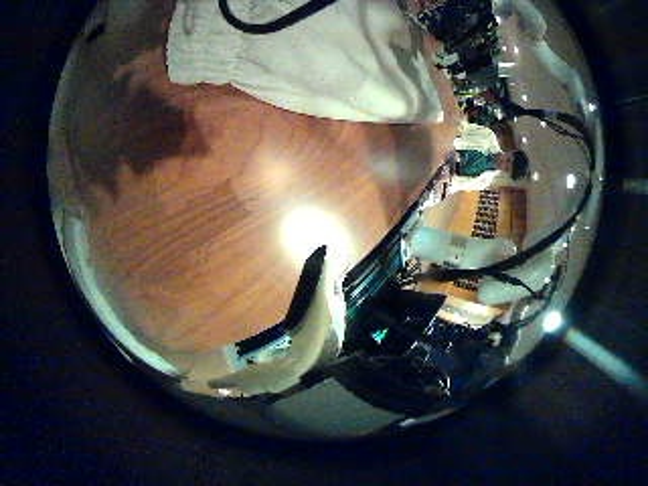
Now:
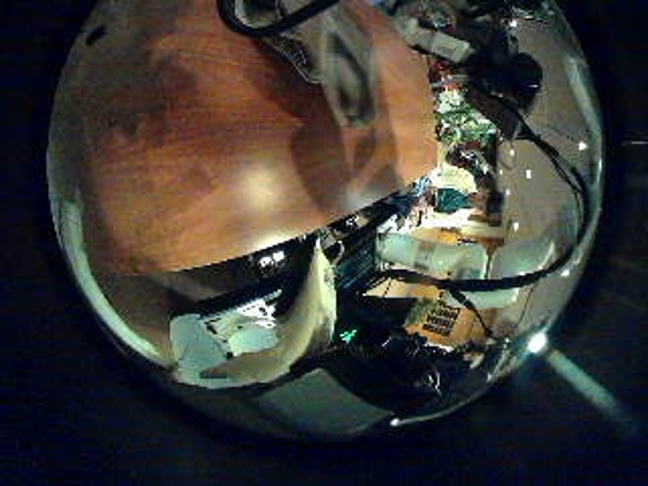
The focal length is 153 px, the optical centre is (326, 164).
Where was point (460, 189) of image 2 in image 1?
[482, 149]
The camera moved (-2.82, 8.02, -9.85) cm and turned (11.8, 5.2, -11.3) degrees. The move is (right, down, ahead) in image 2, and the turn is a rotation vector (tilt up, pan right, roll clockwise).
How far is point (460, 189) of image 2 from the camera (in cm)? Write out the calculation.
Same point in image 1: (482, 149)
Lens distortion: too large to triangulate
Estimated depth ≈ 91.5 cm
